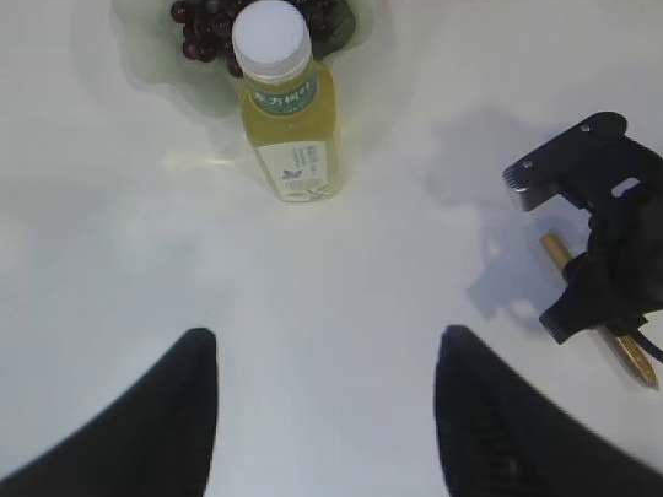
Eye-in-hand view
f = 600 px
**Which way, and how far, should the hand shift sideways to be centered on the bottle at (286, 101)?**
1.9 centimeters left

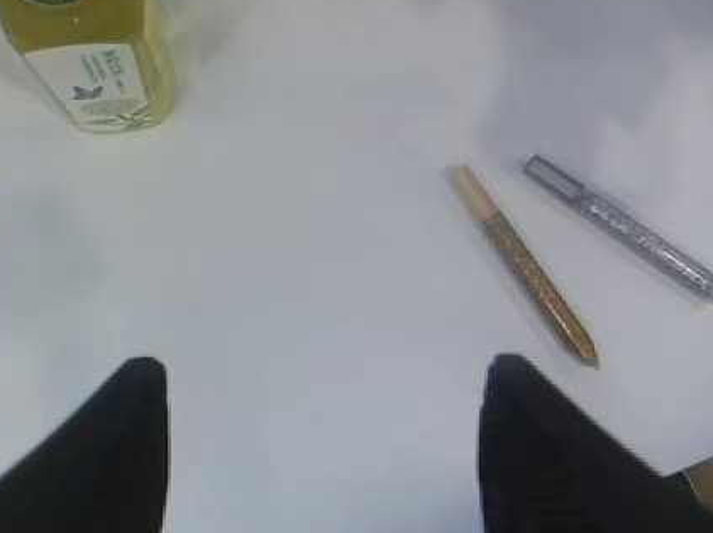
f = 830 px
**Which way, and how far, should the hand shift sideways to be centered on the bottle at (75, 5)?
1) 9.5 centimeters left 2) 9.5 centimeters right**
1)

